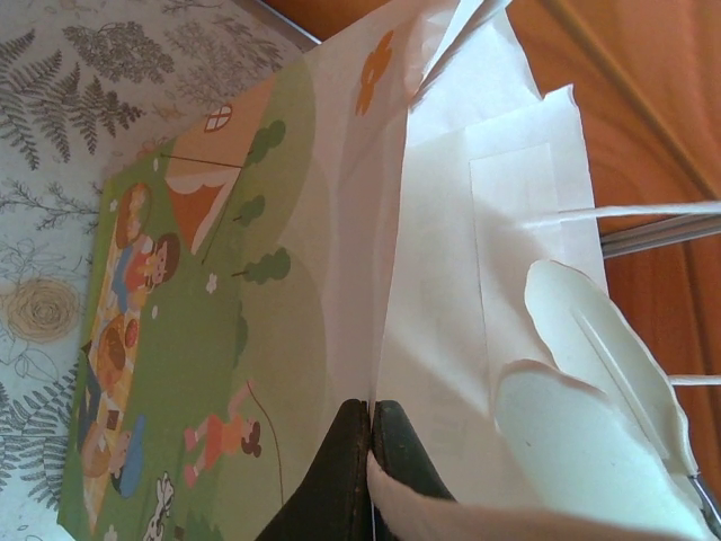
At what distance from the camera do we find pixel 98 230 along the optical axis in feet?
0.976

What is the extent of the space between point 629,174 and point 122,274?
73.1cm

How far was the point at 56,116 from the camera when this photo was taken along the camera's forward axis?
11.70 inches

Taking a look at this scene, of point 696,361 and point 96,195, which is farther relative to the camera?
point 696,361

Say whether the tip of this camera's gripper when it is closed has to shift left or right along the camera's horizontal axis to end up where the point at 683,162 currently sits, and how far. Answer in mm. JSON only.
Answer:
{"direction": "right", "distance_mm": 482}

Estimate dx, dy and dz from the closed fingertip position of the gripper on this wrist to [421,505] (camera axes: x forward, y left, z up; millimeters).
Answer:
(-42, -6, 4)

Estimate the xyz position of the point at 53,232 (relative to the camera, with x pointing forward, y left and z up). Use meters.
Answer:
(0.282, 0.200, 0.024)

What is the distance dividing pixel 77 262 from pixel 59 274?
0.013m

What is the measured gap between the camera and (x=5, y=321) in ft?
0.845

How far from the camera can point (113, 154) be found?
0.316 m

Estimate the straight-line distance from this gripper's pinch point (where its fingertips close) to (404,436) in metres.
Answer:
0.024

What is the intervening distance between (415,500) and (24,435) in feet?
0.954

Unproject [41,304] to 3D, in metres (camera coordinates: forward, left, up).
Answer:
(0.270, 0.199, -0.022)

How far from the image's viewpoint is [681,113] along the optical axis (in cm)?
56.2

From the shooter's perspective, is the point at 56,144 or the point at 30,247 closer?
the point at 30,247

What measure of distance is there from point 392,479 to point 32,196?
0.316m

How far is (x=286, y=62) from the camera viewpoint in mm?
438

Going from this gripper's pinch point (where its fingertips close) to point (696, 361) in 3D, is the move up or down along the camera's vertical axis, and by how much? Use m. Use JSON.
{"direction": "down", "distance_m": 0.118}

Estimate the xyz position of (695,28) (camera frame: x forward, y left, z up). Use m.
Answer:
(0.454, -0.348, 0.251)

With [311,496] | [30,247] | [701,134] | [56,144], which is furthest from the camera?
[701,134]

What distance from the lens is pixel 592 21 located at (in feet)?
1.496

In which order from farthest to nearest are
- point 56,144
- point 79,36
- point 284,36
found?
point 284,36 > point 79,36 > point 56,144

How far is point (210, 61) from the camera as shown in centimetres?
38.2

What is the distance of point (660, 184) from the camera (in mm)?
706

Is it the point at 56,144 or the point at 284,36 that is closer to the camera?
the point at 56,144

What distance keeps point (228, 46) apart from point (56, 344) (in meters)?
0.288

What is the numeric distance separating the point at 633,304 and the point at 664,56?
0.476 meters
